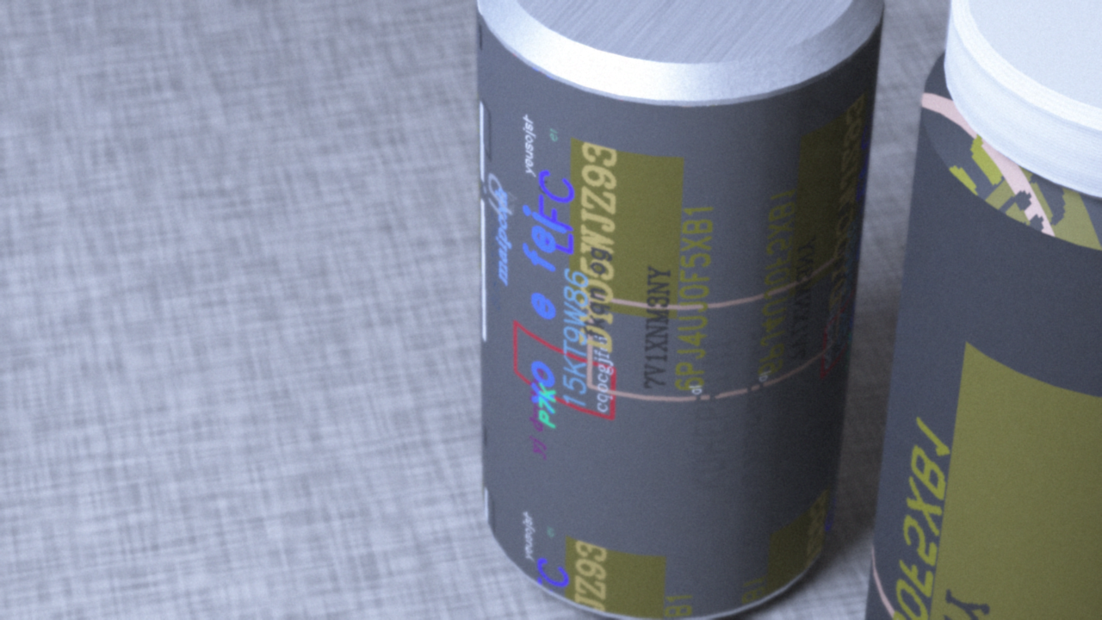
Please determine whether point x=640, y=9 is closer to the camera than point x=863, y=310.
yes
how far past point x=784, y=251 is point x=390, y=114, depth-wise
From the camera, point x=390, y=114 is more distant than point x=784, y=251 by 7 inches.
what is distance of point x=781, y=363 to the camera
Measured from the camera, point x=781, y=363 is 18 inches away.
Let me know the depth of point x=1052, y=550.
Point x=1052, y=550 appears at a camera distance of 17 inches.
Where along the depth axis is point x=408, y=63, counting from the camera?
The camera's distance to point x=408, y=63 comes out to 25 inches.
